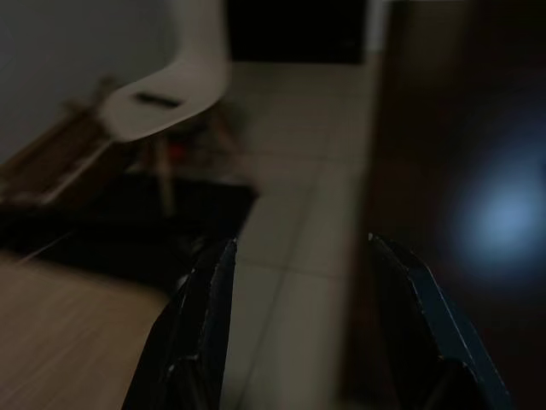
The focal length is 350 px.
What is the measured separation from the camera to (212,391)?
0.232 ft

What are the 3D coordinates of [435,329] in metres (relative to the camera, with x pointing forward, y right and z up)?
(0.069, 0.032, -0.025)

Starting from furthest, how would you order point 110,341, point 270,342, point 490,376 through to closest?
1. point 270,342
2. point 110,341
3. point 490,376

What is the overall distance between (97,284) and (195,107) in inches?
31.36

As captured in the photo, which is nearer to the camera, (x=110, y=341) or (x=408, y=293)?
(x=408, y=293)

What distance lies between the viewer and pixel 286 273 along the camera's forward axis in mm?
953

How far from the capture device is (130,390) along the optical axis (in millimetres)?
64

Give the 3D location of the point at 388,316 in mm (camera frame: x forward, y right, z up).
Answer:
(88, 29, -28)

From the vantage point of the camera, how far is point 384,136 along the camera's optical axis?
1.129 feet

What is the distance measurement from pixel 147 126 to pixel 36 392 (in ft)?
2.689

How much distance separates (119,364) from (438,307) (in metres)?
0.156

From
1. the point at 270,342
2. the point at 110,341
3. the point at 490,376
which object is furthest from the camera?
the point at 270,342

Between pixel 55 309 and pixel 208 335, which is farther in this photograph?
pixel 55 309

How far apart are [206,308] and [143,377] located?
0.057 ft

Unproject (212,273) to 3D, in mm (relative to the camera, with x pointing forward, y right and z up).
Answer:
(85, -15, -17)

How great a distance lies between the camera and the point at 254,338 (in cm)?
85.8

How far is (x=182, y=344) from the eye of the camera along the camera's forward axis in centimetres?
6.8

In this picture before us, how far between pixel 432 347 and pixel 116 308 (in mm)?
174

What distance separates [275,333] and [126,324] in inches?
28.62

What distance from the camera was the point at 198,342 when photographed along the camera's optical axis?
68mm

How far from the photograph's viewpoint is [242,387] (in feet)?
2.624

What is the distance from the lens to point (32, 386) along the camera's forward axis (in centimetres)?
16.5
